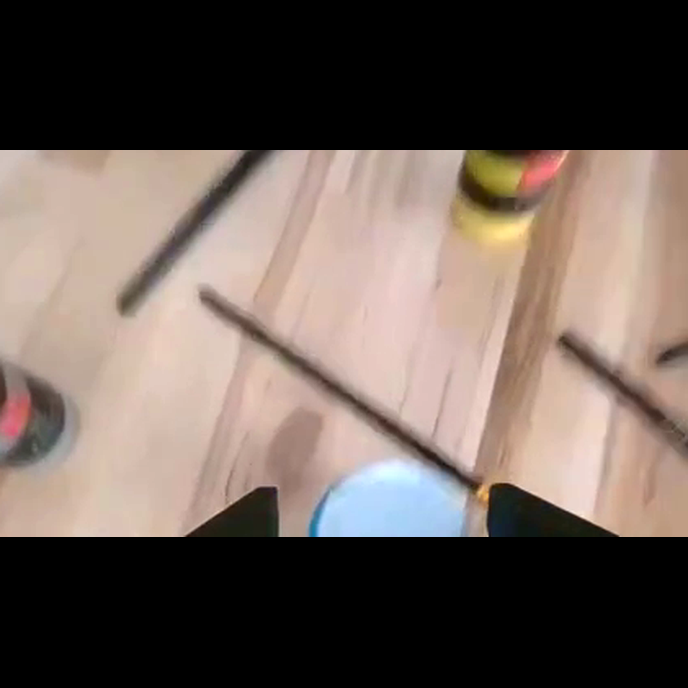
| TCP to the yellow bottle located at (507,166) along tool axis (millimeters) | 99 |
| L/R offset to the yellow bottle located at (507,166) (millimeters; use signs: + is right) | +44 |
